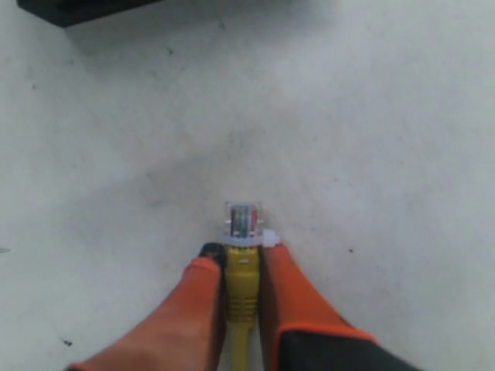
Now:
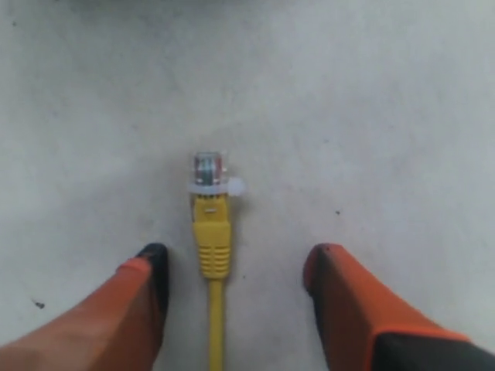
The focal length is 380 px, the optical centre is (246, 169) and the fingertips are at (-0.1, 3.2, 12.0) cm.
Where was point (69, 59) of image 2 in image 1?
[84, 115]
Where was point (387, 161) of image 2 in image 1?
[398, 197]
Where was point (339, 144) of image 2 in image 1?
[351, 183]
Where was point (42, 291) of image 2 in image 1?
[69, 329]
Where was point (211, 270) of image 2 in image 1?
[239, 321]
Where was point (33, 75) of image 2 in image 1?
[52, 131]
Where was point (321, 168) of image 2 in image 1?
[332, 207]
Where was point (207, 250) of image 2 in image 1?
[237, 300]
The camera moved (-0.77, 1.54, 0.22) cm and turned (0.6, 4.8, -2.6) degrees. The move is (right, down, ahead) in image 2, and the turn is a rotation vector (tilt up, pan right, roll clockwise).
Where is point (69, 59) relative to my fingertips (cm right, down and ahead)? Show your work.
Same point in image 1: (84, 115)
Lens distortion: small
With the camera's turn undone = (84, 115) rotated by (-0.6, -4.8, 2.6) degrees = (48, 109)
Shift in y = 109 − 59 = 50 px
Pixels from centre = 109 − 169 = -60 px
Depth = (focal length × move down − pixels from centre × move ahead) / shift = (380 × 1.54 − (-60) × 0.22) / 50 = (585.2 − (-13.2)) / 50 = 598.4 / 50 = 12.0 cm
Right of the camera = (x − centre x) × depth / focal length = (69 − 246) × 12.0 / 380 = -5.6 cm
Down from the camera = (y − centre y) × depth / focal length = (59 − 169) × 12.0 / 380 = -3.5 cm
Offset = (right, down, depth) − fingertips = (-5.6, -3.5, 12.0) − (-0.1, 3.2, 12.0) = (-5.5, -6.7, 0.0) cm
Between the fingers? no
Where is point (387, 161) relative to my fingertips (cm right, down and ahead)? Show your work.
Same point in image 1: (398, 197)
Lens distortion: small
With the camera's turn undone = (398, 197) rotated by (-0.6, -4.8, 2.6) degrees = (361, 206)
Shift in y = 206 − 161 = 45 px
Pixels from centre = 206 − 169 = 37 px
Depth = (focal length × move down − pixels from centre × move ahead) / shift = (380 × 1.54 − 37 × 0.22) / 45 = (585.2 − 8.14) / 45 = 577.06 / 45 = 12.8 cm
Right of the camera = (x − centre x) × depth / focal length = (387 − 246) × 12.8 / 380 = 4.7 cm
Down from the camera = (y − centre y) × depth / focal length = (161 − 169) × 12.8 / 380 = -0.3 cm
Offset = (right, down, depth) − fingertips = (4.7, -0.3, 12.8) − (-0.1, 3.2, 12.0) = (4.8, -3.5, 0.8) cm
Between the fingers? no
